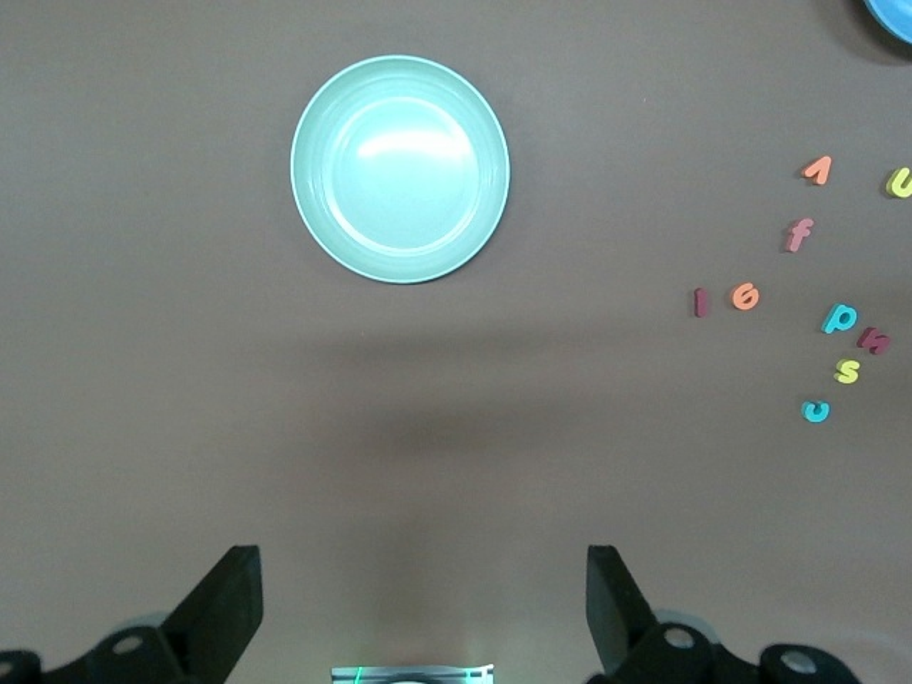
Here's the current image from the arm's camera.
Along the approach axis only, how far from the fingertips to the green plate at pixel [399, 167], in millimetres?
369 mm.

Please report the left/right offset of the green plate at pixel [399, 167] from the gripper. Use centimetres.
Left: 4.7 cm.

